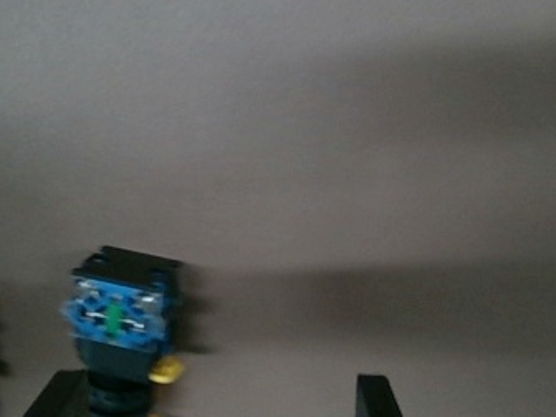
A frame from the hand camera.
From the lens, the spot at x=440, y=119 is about 21.4 centimetres away.
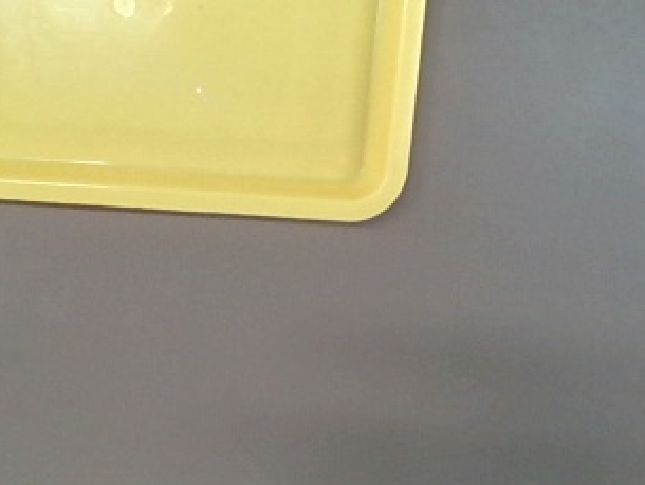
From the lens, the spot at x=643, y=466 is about 64.5 centimetres away.
